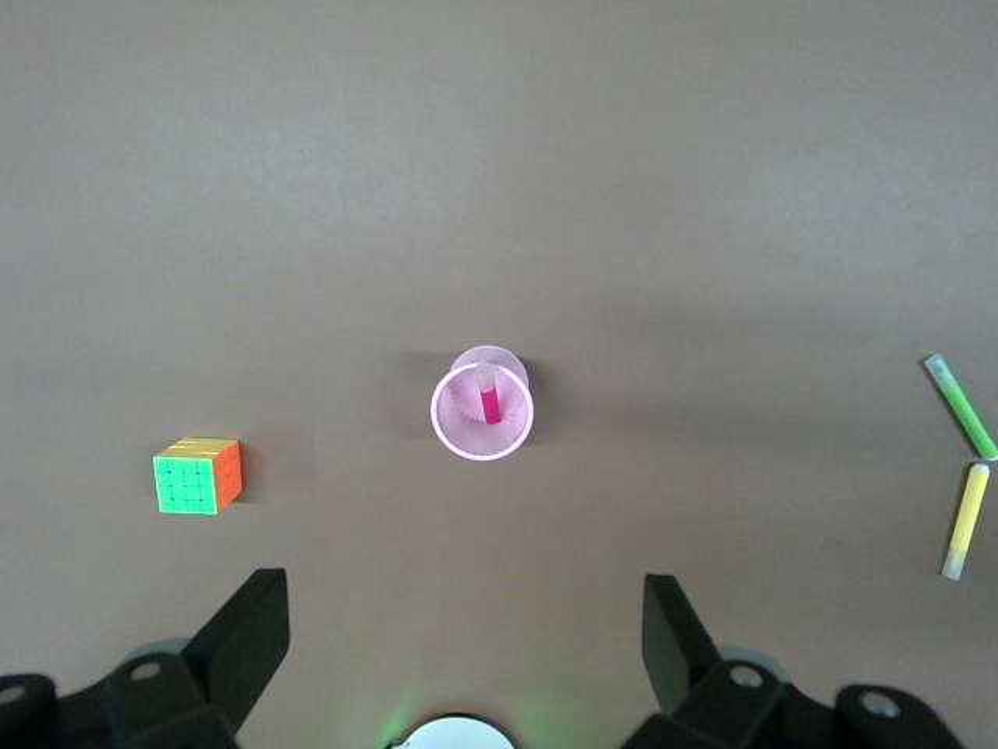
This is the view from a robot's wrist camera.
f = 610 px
How far away is the pink marker seen at (487, 370) from the hand's fingertips in inches? -> 14.6
